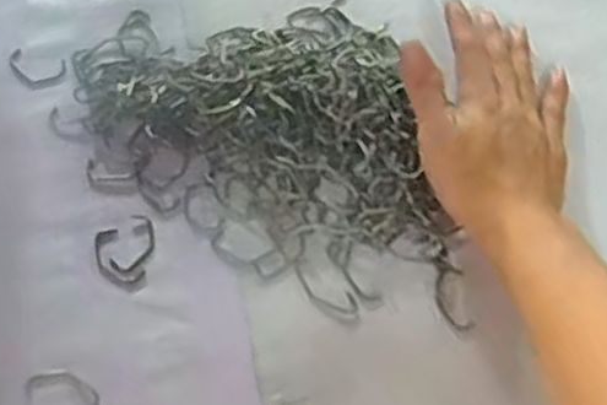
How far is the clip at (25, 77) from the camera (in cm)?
53.5
